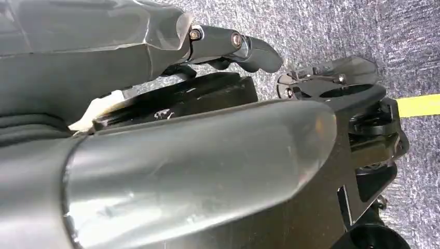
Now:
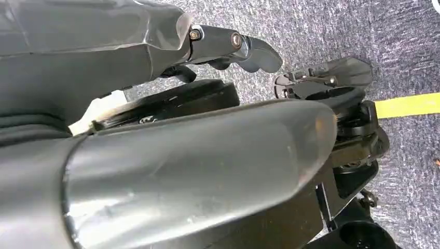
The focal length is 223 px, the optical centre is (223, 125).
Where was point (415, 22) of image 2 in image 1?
[423, 21]
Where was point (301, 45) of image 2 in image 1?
[305, 44]
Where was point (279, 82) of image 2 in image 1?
[282, 81]
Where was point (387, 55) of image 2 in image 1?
[393, 55]
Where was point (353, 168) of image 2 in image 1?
[371, 170]
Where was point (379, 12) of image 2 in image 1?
[385, 10]
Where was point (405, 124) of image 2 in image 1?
[410, 124]
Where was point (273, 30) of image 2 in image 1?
[276, 28]
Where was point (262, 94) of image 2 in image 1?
[264, 93]
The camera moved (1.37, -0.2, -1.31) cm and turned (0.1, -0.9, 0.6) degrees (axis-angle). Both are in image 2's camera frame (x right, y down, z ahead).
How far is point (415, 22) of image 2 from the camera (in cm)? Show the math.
Same point in image 1: (423, 21)
Lens distortion: small
Corrected for the turn = (423, 21) rotated by (-0.1, 0.9, -0.6) degrees = (428, 18)
Parallax in x = 428 - 415 = 13 px
Pixels from centre = 428 - 223 = 205 px
Depth = (focal length · move right - pixels from centre · move ahead) / parallax = (223 · 1.37 - 205 · (-1.31)) / 13 = (305.51 - (-268.55)) / 13 = 574.06 / 13 = 44.2 cm
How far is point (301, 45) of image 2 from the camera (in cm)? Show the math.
Same point in image 1: (305, 44)
Lens distortion: small
Corrected for the turn = (305, 44) rotated by (-0.1, 0.9, -0.6) degrees = (308, 43)
Parallax in x = 308 - 301 = 7 px, too small to triangulate
Depth ≈ 58.5 cm
